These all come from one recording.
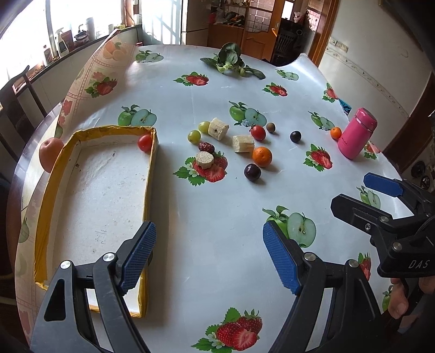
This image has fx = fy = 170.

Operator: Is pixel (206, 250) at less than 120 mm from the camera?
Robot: no
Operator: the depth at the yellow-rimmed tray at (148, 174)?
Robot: about 220 mm
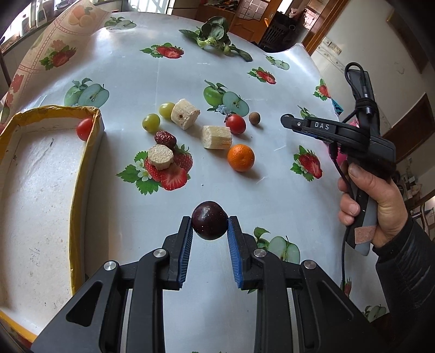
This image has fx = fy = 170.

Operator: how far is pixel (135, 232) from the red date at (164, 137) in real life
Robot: about 116 mm
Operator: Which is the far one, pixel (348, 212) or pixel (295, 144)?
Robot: pixel (295, 144)
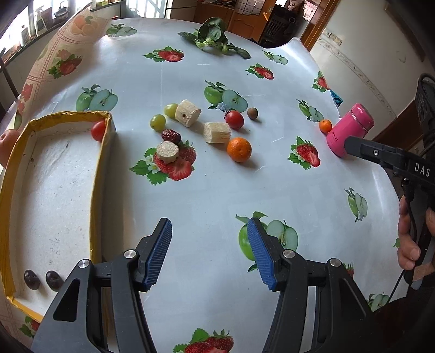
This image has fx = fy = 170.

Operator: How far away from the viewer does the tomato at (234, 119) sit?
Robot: about 265 mm
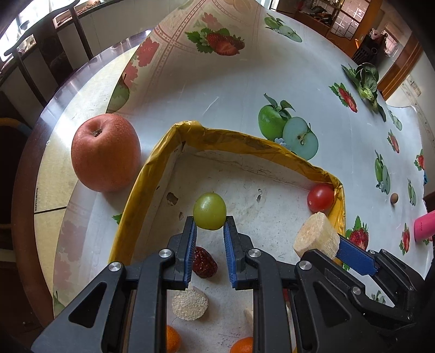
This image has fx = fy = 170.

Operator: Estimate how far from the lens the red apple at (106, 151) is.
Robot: about 108 mm
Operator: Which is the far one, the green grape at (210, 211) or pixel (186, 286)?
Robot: the green grape at (210, 211)
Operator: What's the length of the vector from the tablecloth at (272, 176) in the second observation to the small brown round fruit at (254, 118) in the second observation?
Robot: about 108 mm
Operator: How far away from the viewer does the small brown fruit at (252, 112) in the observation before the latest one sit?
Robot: about 290 mm
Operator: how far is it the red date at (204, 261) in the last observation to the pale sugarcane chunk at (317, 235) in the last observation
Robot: about 89 mm
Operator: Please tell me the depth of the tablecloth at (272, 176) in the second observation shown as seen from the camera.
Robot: about 238 mm
